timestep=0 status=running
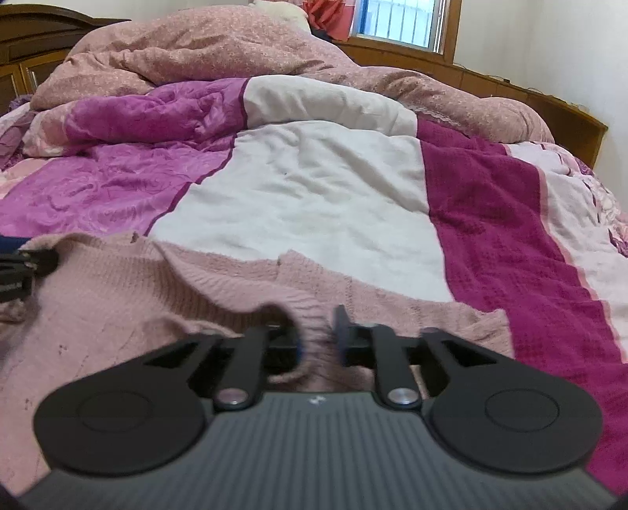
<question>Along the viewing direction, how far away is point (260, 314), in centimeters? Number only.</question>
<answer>12.9</answer>
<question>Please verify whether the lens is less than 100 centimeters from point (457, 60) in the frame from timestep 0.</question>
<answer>nope</answer>
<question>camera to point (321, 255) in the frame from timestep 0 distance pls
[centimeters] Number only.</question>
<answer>23.8</answer>
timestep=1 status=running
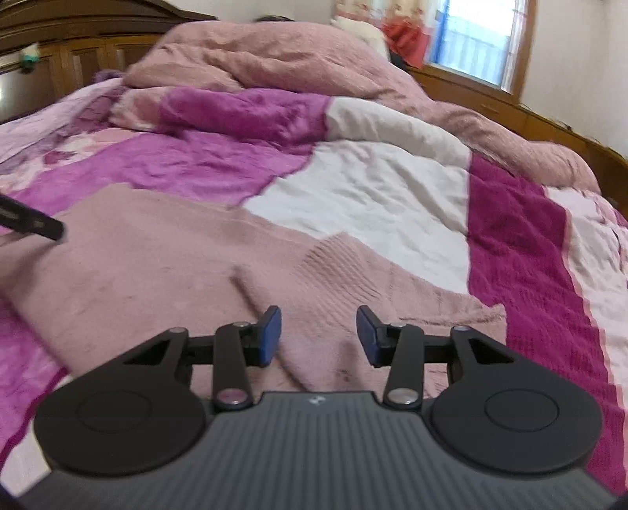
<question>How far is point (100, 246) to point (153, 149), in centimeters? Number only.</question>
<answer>33.7</answer>
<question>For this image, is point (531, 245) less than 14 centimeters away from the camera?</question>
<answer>nope</answer>
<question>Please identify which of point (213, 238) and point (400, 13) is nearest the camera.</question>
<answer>point (213, 238)</answer>
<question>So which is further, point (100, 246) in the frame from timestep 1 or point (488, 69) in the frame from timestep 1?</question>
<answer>point (488, 69) in the frame from timestep 1</answer>
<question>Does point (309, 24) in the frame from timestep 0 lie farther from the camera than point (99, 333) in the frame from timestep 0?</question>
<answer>yep</answer>
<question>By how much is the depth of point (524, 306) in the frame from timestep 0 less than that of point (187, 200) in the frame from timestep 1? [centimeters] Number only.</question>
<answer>12.5</answer>
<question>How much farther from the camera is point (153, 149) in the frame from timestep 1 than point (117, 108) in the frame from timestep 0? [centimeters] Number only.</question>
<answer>10.9</answer>
